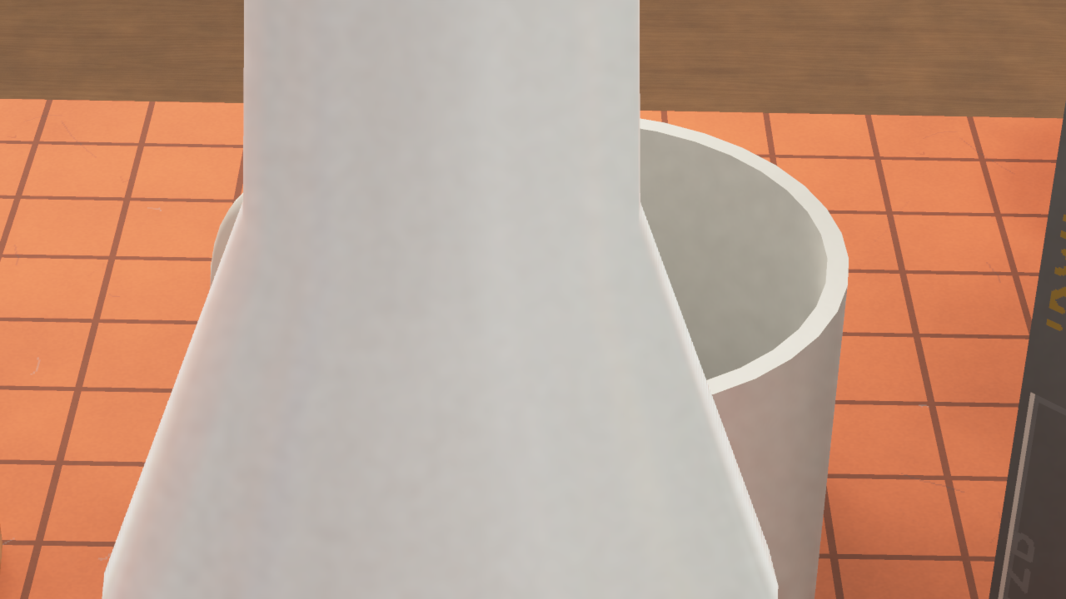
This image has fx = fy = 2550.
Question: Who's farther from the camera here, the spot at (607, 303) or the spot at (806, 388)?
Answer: spot at (806, 388)

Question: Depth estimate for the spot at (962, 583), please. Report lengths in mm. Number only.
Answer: 444

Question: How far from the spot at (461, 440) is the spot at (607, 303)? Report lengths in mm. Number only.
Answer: 16

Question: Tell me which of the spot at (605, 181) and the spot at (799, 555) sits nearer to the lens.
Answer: spot at (605, 181)

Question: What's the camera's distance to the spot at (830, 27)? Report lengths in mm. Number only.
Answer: 1953

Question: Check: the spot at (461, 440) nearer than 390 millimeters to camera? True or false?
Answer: true

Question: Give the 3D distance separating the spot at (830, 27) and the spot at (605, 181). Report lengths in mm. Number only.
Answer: 1784

